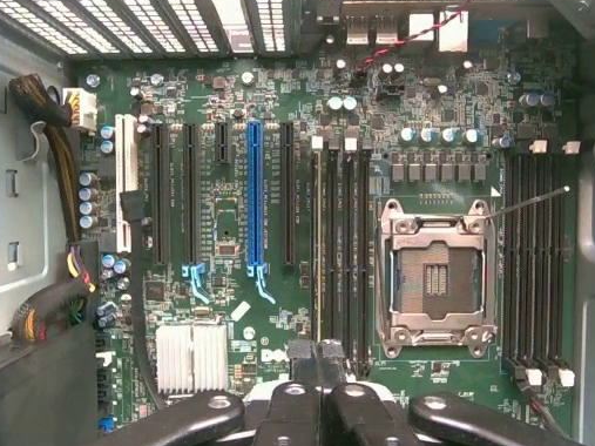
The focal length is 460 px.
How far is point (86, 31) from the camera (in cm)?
25.1
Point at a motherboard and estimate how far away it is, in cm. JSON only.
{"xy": [326, 193], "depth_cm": 30.1}
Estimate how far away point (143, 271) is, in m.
0.306
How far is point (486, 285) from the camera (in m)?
0.302
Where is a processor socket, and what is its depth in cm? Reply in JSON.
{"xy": [435, 283], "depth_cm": 30.2}
